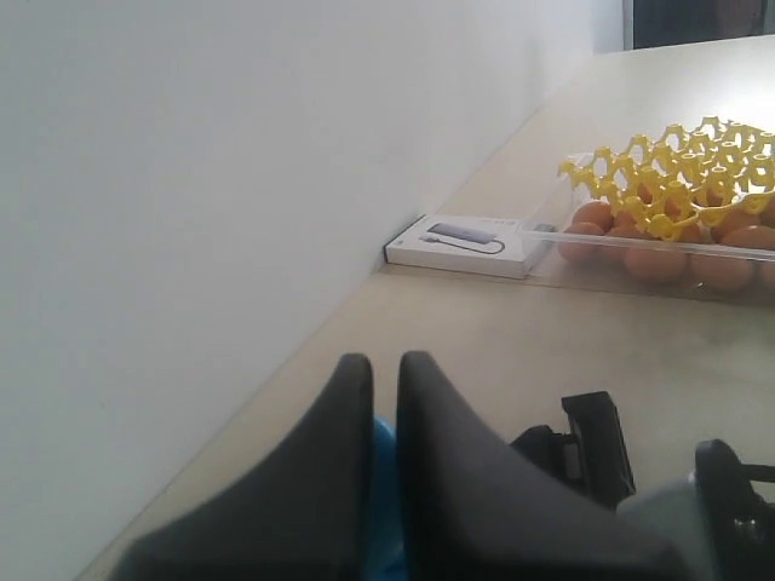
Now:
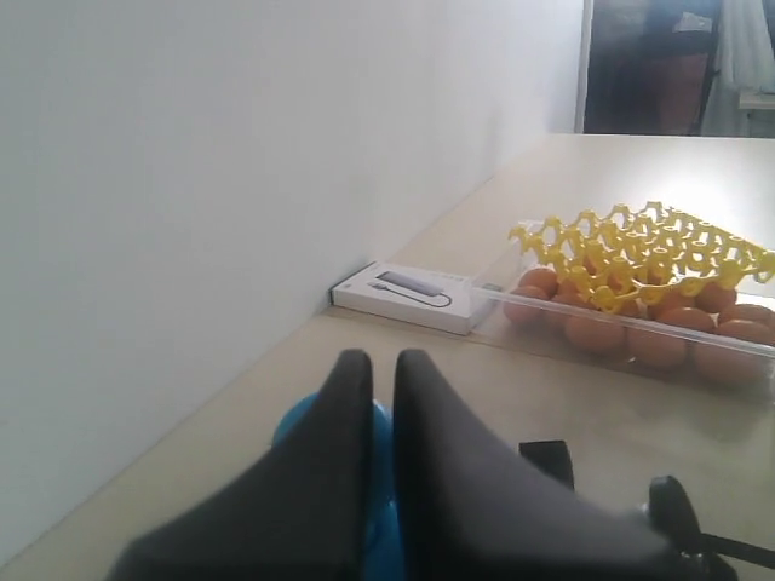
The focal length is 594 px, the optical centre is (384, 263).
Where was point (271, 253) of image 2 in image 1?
[322, 220]
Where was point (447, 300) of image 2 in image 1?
[500, 246]
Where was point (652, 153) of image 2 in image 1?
[708, 61]
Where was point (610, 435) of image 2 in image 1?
[678, 364]
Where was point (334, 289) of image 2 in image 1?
[387, 247]
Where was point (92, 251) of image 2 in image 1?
[155, 241]
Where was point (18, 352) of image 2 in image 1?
[104, 342]
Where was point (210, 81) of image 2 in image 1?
[240, 61]
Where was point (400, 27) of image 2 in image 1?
out of view
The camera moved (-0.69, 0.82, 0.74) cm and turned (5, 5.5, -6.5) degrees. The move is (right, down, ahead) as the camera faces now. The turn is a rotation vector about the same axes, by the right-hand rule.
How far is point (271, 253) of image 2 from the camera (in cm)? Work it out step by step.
Same point in image 1: (322, 220)
Lens distortion: small
Corrected for the turn = (322, 220) rotated by (-5, -5.5, 6.5) degrees = (266, 262)
Disparity in y = 262 - 253 = 9 px, too small to triangulate
Estimated depth: about 55.8 cm
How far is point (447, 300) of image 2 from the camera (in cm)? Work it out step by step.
Same point in image 1: (500, 246)
Lens distortion: small
Corrected for the turn = (500, 246) rotated by (-5, -5.5, 6.5) degrees = (440, 308)
Disparity in y = 308 - 300 = 8 px, too small to triangulate
Estimated depth: about 62.3 cm
